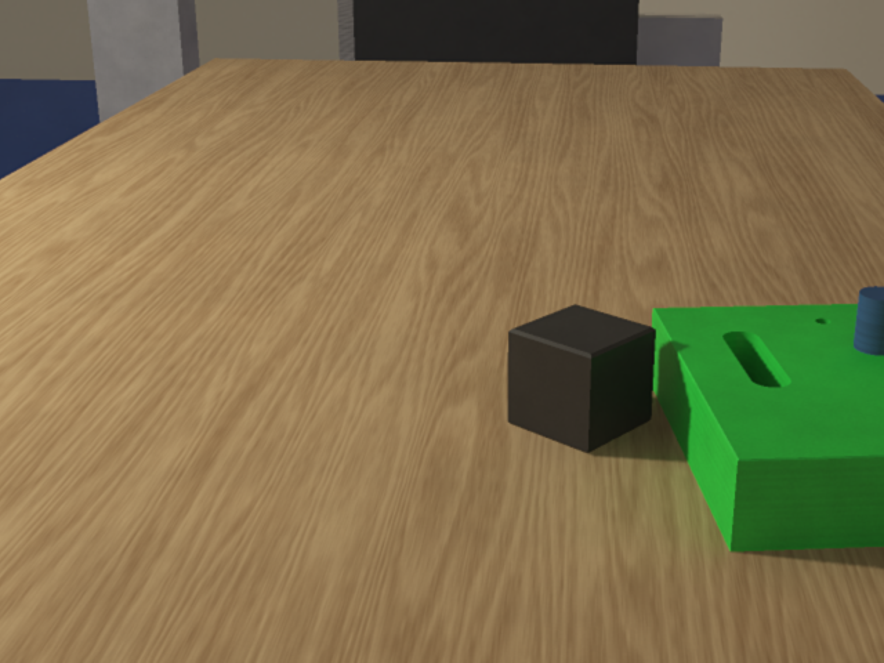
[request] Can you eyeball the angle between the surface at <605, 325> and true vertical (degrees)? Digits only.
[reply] 90
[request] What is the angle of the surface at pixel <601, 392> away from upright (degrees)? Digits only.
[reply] 0
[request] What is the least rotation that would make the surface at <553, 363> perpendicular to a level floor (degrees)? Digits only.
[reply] 0
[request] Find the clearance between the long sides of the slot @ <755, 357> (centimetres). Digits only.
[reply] 1.4
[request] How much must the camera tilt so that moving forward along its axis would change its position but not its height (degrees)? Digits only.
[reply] 21
